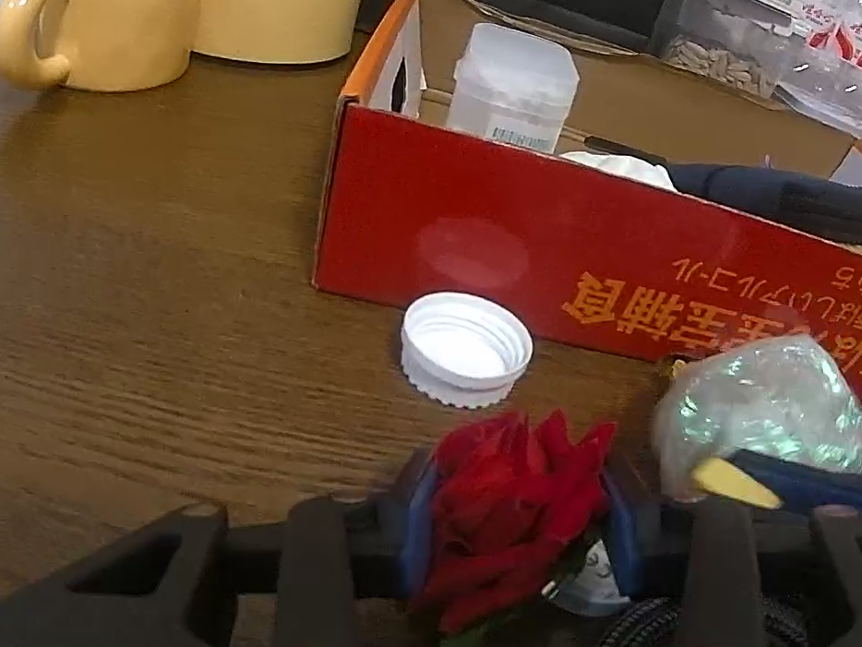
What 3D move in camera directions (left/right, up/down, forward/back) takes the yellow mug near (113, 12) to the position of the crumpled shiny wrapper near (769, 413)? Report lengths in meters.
right 0.273 m; down 0.176 m; back 0.108 m
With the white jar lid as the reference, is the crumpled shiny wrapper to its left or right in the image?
right
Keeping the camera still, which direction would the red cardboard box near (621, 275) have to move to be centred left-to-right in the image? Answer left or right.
left
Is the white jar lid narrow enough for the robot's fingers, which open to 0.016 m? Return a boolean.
false
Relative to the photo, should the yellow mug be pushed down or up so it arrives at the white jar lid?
down
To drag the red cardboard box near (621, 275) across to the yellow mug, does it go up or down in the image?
up
